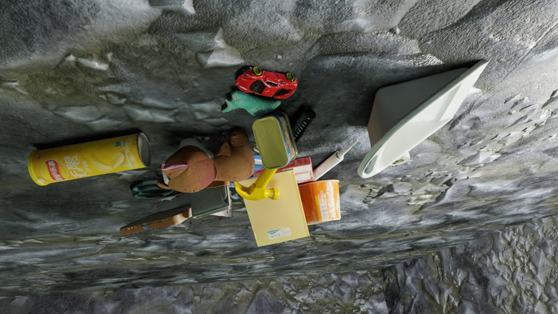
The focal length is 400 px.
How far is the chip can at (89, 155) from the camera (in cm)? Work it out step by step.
Edge pixels: (28, 169), (150, 149)
Actual span across the view ≈ 24.1 cm
Span in the image = sqrt((150 - 28)^2 + (169 - 149)^2) = 124 px
Depth = focal length * actual span / span in the image = 400 * 24.1 / 124 = 77.7 cm
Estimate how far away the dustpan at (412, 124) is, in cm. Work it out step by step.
Edge pixels: (361, 177), (485, 60)
Actual span across the view ≈ 34.0 cm
Span in the image = sqrt((485 - 361)^2 + (177 - 60)^2) = 170 px
Depth = focal length * actual span / span in the image = 400 * 34.0 / 170 = 80.0 cm
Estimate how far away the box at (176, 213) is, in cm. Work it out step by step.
Edge pixels: (120, 228), (231, 206)
Actual span across the view ≈ 29.3 cm
Span in the image = sqrt((231 - 120)^2 + (228 - 206)^2) = 113 px
Depth = focal length * actual span / span in the image = 400 * 29.3 / 113 = 103.7 cm
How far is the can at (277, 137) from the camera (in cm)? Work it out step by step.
Edge pixels: (268, 115), (282, 167)
Actual span across the view ≈ 10.1 cm
Span in the image = sqrt((282 - 268)^2 + (167 - 115)^2) = 54 px
Depth = focal length * actual span / span in the image = 400 * 10.1 / 54 = 74.8 cm
